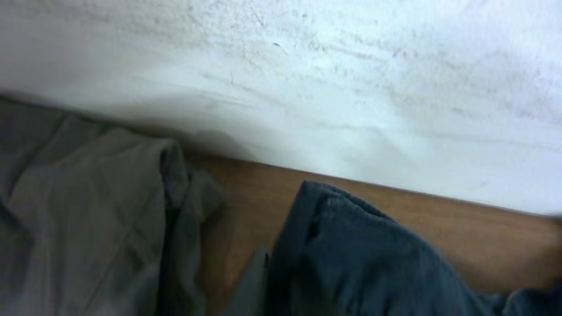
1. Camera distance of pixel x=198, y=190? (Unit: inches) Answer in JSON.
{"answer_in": 7.6}
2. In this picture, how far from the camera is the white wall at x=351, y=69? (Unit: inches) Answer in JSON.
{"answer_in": 6.1}
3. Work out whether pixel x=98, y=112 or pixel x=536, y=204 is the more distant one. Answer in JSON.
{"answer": "pixel x=536, y=204"}
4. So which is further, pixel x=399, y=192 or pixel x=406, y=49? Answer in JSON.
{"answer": "pixel x=399, y=192"}
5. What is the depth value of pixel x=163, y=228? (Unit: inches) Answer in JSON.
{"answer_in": 6.0}
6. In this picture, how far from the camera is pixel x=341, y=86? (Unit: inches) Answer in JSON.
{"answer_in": 6.5}
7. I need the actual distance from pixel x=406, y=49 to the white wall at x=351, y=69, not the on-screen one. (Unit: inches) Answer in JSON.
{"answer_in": 1.1}
